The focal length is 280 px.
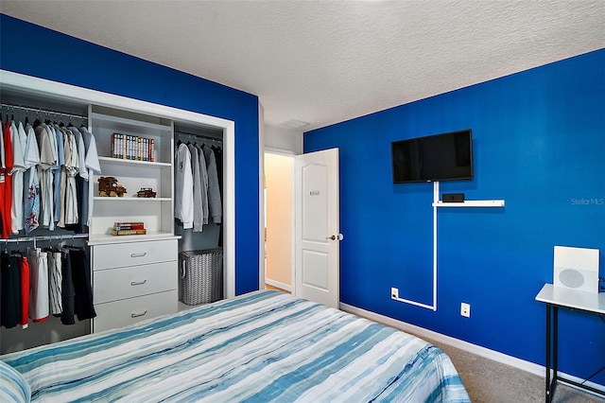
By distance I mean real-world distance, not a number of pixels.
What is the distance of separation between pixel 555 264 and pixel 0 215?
3870 millimetres

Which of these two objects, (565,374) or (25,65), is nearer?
(25,65)

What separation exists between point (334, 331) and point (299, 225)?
8.52ft

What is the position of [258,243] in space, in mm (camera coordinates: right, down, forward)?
(-455, 435, 2947)

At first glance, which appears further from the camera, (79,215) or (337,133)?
(337,133)

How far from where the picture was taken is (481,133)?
262cm

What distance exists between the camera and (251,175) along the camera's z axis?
2.91m

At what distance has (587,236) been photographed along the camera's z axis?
2.09 m

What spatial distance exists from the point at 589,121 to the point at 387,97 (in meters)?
1.59

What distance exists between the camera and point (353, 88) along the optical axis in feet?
8.93

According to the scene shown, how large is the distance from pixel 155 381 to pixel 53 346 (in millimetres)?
687

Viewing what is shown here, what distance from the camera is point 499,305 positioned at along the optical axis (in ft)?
8.20

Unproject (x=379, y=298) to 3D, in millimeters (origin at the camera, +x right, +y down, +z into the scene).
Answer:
(925, 1163, 3420)

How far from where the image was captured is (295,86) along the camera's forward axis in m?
2.68

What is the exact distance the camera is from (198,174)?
2.88 m

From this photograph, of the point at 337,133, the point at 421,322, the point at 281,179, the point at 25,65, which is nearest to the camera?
the point at 25,65

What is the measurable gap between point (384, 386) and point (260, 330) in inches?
27.9

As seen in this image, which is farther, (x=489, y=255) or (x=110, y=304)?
(x=489, y=255)

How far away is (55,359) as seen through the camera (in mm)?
1247

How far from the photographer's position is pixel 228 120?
2.73 metres

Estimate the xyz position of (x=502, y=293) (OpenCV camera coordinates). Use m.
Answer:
(1.74, 0.80, 2.48)

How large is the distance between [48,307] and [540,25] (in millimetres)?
3693

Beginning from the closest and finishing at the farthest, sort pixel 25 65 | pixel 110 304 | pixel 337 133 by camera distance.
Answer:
pixel 25 65
pixel 110 304
pixel 337 133
